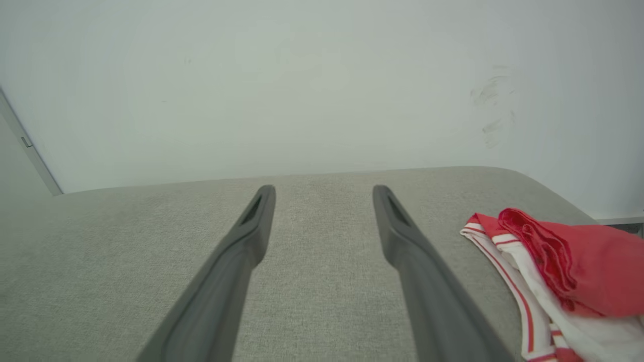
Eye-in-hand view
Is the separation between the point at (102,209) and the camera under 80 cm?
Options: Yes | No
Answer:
Yes
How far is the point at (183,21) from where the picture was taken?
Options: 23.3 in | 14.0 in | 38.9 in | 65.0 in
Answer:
23.3 in
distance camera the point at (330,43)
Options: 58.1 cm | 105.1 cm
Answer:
58.1 cm
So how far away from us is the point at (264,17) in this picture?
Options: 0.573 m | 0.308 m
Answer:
0.573 m
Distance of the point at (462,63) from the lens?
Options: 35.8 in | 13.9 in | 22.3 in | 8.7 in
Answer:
22.3 in
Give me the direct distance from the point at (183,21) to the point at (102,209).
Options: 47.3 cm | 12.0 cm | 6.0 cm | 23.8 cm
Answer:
47.3 cm
